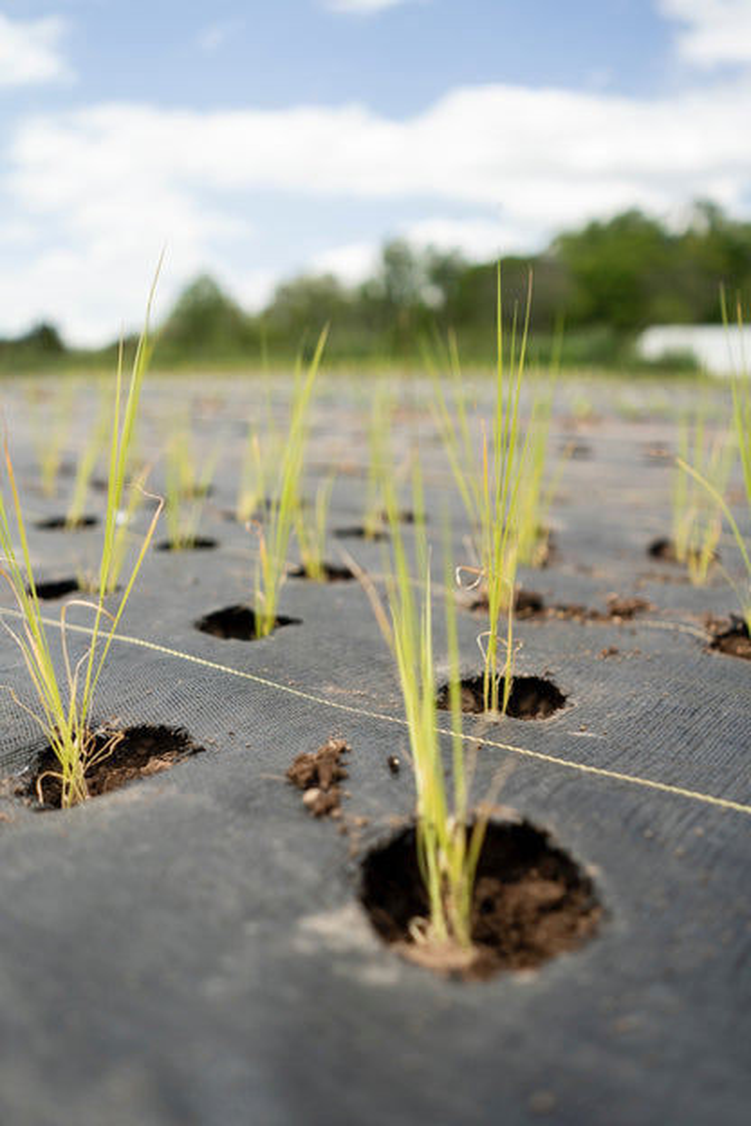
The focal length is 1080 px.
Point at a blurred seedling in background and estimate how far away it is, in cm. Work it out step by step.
Location: (284, 498)
Edge pixels: (259, 636), (324, 329)
Size in the image = √((324 − 259)² + (636 − 329)²) = 314 px
Physical size ≈ 22.2 cm
Depth = focal length × physical size ÷ size in the image = 1080 × 22.2 ÷ 314 = 76.4 cm
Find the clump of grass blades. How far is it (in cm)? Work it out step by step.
Location: (425, 737)
Edge pixels: (414, 473), (461, 950)
Size in the image = √((461 − 414)² + (950 − 473)²) = 479 px
Physical size ≈ 20.4 cm
Depth = focal length × physical size ÷ size in the image = 1080 × 20.4 ÷ 479 = 46.0 cm
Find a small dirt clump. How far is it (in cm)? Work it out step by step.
Location: (322, 776)
Edge pixels: (316, 816), (329, 738)
Size in the image = √((329 − 316)² + (816 − 738)²) = 79 px
Physical size ≈ 3.8 cm
Depth = focal length × physical size ÷ size in the image = 1080 × 3.8 ÷ 79 = 51.9 cm
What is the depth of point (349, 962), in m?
0.41
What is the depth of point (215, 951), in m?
0.42
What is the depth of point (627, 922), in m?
0.44
